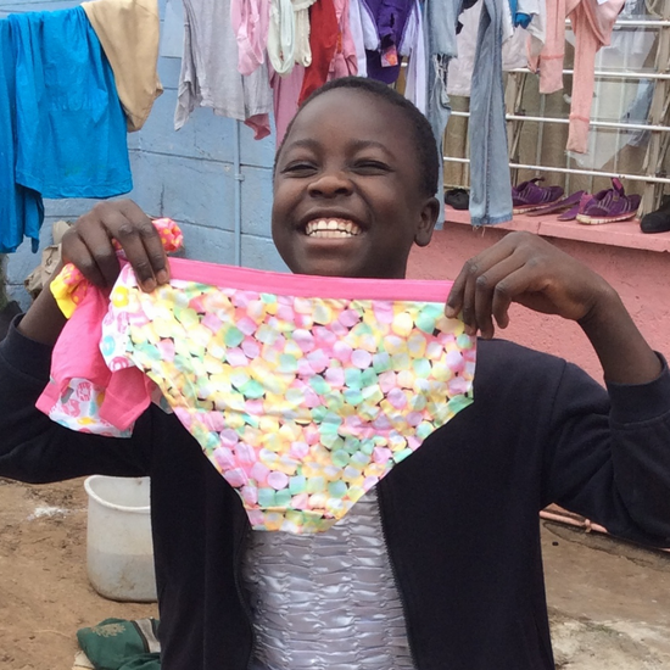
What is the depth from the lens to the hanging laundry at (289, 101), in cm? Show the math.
Edges: (292, 70), (278, 146)
Physical span across the view ≈ 34.3 cm
Apparent span = sqrt((292 - 278)^2 + (146 - 70)^2) = 77 px
Focal length ≈ 970 px
Depth = focal length * physical span / apparent span = 970 * 34.3 / 77 = 432.1 cm
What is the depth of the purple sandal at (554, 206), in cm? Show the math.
Edges: (529, 215), (586, 192)
Physical span across the view ≈ 29.5 cm
Apparent span = sqrt((586 - 529)^2 + (215 - 192)^2) = 61 px
Depth = focal length * physical span / apparent span = 970 * 29.5 / 61 = 469.1 cm
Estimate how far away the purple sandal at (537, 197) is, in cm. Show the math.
Edges: (512, 208), (563, 189)
Physical span across the view ≈ 26.1 cm
Apparent span = sqrt((563 - 512)^2 + (208 - 189)^2) = 54 px
Depth = focal length * physical span / apparent span = 970 * 26.1 / 54 = 468.8 cm
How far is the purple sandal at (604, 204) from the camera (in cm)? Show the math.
Edges: (579, 209), (638, 209)
Physical span across the view ≈ 26.8 cm
Apparent span = 638 - 579 = 59 px
Depth = focal length * physical span / apparent span = 970 * 26.8 / 59 = 440.6 cm
